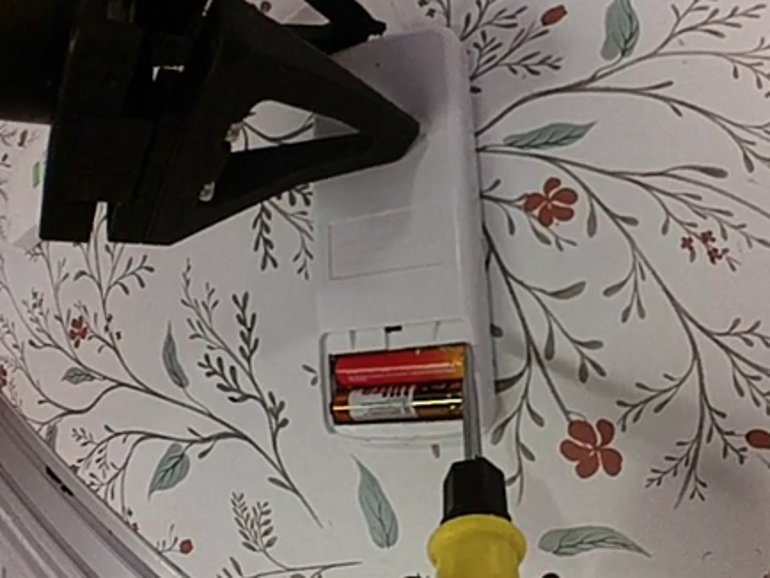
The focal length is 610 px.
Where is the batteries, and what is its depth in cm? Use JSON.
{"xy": [400, 383], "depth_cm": 17.5}
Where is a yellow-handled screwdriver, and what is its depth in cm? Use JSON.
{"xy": [474, 570], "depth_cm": 9.3}
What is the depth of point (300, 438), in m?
0.201
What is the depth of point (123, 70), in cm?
9.5
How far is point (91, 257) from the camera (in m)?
0.256
